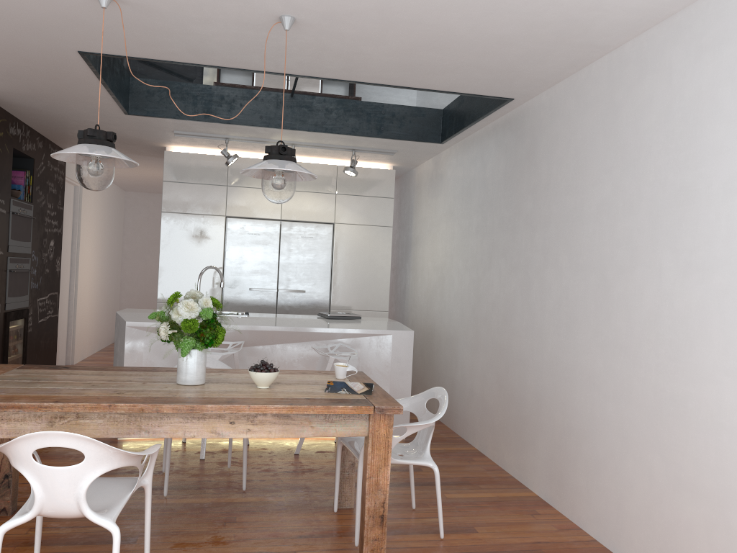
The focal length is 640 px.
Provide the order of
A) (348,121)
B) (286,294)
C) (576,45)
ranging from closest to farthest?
1. (576,45)
2. (348,121)
3. (286,294)

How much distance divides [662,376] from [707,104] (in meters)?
1.16

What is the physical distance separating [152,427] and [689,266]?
2.30 metres

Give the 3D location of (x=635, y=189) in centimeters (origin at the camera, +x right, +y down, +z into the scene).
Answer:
(128, -42, 305)

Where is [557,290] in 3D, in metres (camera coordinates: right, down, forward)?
(1.11, 0.08, 3.76)

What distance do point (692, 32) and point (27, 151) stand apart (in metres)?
5.51

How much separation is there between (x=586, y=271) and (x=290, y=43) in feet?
6.60

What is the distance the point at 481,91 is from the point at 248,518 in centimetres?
291

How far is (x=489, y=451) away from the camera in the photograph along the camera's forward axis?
15.2ft

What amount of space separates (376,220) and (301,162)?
3.31 ft

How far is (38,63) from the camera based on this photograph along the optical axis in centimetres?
400

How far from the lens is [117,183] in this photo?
9.80 metres

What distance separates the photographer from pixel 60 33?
3449mm

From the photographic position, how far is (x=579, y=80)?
3.62 metres

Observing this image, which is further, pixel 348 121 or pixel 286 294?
pixel 286 294

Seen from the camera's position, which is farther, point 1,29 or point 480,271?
point 480,271

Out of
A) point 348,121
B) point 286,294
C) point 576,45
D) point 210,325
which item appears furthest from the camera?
point 286,294

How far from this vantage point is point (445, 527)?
10.8ft

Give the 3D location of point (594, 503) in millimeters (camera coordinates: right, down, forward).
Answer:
(1158, 1162, 3265)

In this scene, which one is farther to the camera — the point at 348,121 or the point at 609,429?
the point at 348,121

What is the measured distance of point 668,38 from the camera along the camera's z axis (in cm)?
286

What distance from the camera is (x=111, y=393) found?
8.78 ft

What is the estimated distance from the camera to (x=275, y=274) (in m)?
6.67
